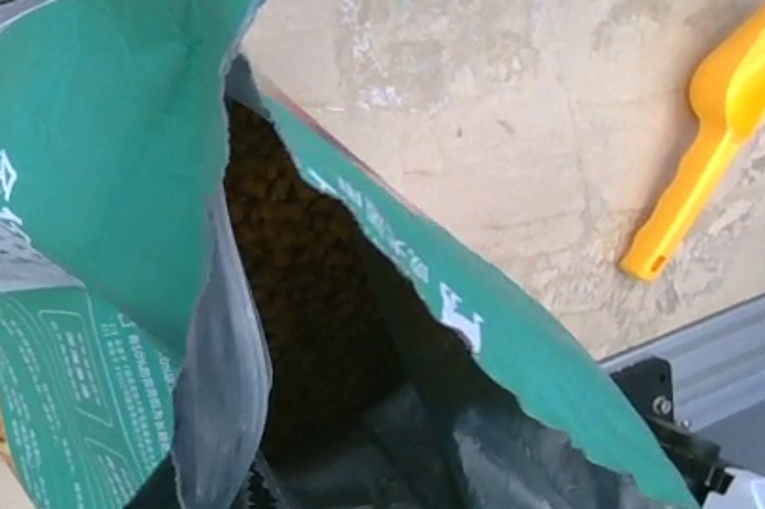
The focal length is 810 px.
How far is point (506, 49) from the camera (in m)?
0.509
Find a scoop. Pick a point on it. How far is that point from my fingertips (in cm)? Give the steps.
Where the fingertips would meet: at (219, 453), depth ~ 14.8 cm
Scoop: at (732, 107), depth ~ 53.5 cm
Ahead = object depth - fingertip depth = 53.5 - 14.8 = 38.7 cm
Right of the fingertips ~ 32.2 cm
Down from the fingertips ~ -16.7 cm
Total distance = sqrt(ahead**2 + right**2 + down**2) = sqrt(38.7**2 + 32.2**2 + (-16.7)**2) = 53.0 cm
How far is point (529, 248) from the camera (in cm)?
55.4
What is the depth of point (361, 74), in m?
0.477
